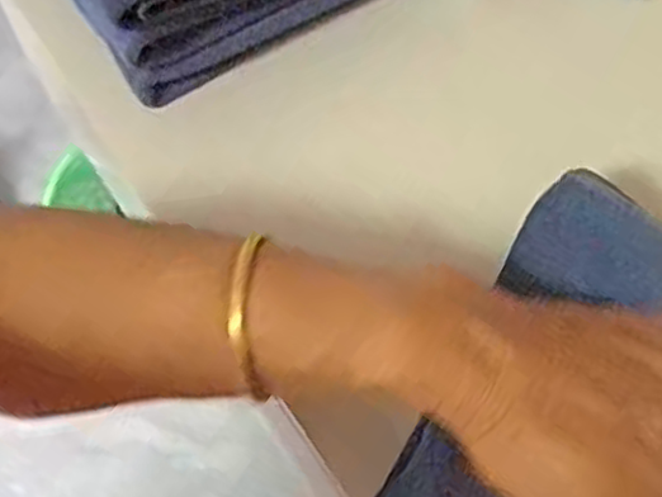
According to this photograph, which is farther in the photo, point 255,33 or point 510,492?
point 255,33

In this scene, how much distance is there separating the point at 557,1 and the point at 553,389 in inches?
10.43

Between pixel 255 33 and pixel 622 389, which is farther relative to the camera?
pixel 255 33

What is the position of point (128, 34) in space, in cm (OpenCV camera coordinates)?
(-9.3, -10.0, 39.1)

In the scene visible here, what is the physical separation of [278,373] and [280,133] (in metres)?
0.230

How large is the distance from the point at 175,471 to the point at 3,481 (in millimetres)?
192

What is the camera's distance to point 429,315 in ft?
0.924

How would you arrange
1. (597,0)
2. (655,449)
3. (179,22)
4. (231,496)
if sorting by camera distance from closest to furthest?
(655,449)
(179,22)
(597,0)
(231,496)

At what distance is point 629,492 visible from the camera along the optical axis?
0.271 m

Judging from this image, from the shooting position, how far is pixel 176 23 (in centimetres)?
39.6

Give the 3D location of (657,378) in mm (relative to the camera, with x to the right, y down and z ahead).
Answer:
(112, 44, 286)

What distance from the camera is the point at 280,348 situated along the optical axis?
0.281 m

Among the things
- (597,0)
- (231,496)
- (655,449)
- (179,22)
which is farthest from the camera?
(231,496)

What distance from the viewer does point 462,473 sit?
0.293m

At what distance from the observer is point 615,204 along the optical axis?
0.340 meters

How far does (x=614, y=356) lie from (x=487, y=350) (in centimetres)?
4.6

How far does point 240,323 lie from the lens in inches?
11.20

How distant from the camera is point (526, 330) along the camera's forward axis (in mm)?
285

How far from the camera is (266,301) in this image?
28.3 cm

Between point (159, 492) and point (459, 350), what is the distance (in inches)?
33.51

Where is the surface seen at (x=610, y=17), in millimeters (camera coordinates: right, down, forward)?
(156, -129, 454)

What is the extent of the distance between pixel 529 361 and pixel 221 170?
10.37 inches

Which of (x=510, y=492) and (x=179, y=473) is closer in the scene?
(x=510, y=492)
